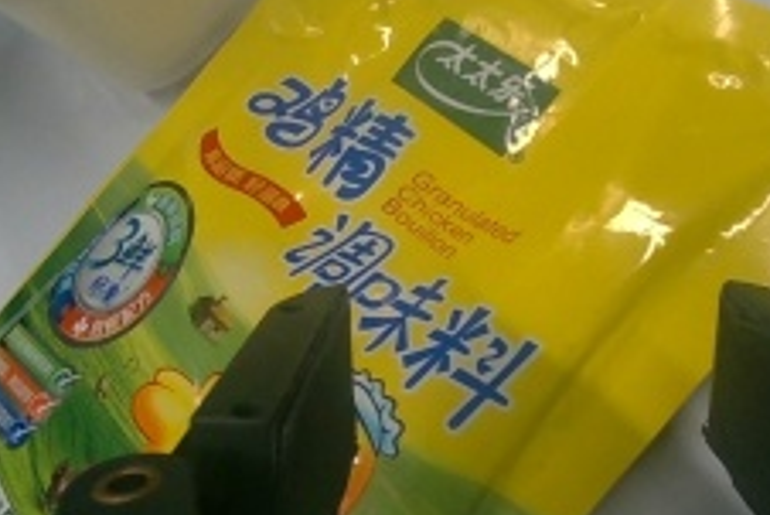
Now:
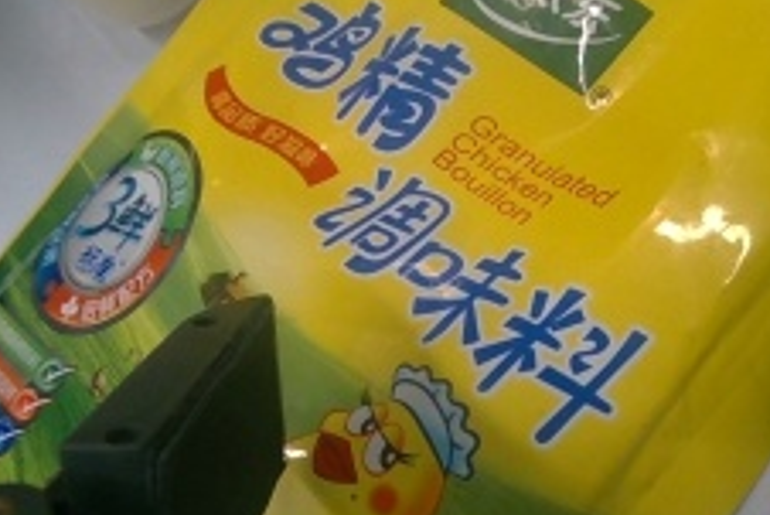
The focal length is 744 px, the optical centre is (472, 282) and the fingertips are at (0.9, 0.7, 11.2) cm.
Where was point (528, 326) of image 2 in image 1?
[446, 337]
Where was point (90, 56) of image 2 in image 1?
[100, 114]
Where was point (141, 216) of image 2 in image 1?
[143, 251]
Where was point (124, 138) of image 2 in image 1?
[132, 187]
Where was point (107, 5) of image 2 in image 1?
[118, 72]
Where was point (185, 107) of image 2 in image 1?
[183, 162]
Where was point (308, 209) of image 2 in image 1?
[279, 246]
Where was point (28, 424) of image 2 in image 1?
[41, 422]
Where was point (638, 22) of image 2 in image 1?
[548, 97]
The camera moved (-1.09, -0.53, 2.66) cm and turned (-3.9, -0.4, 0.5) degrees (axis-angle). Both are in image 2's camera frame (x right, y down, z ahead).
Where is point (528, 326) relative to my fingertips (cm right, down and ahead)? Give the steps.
Same point in image 1: (446, 337)
Lens distortion: small
Corrected for the turn = (446, 337) rotated by (3.9, 0.4, -0.5) degrees = (452, 286)
Disparity in x = 452 − 528 = -76 px
Pixels from centre = 452 − 472 = -20 px
Depth = (focal length × move right − pixels from centre × move ahead) / disparity = (744 × (-1.09) − (-20) × 2.66) / (-76) = (-810.96 − (-53.2)) / (-76) = -757.76 / (-76) = 10.0 cm
Right of the camera = (x − centre x) × depth / focal length = (528 − 472) × 10.0 / 744 = 0.8 cm
Down from the camera = (y − centre y) × depth / focal length = (326 − 282) × 10.0 / 744 = 0.6 cm
From the fingertips = (right, down, depth) − fingertips = (0.8, 0.6, 10.0) − (0.9, 0.7, 11.2) = (-0.1, -0.1, -1.2) cm
Would the fingertips close on that exact spot? yes
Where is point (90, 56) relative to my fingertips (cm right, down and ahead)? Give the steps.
Same point in image 1: (100, 114)
Lens distortion: small
Corrected for the turn = (100, 114) rotated by (3.9, 0.4, -0.5) degrees = (98, 64)
Disparity in x = 98 − 90 = 8 px, too small to triangulate
Depth ≈ 19.4 cm
Right of the camera ≈ -10.1 cm
Down from the camera ≈ -6.0 cm
From the fingertips = (right, down, depth) − fingertips = (-10.1, -6.0, 19.4) − (0.9, 0.7, 11.2) = (-11.0, -6.7, 8.2) cm
Would the fingertips close on that exact spot? no
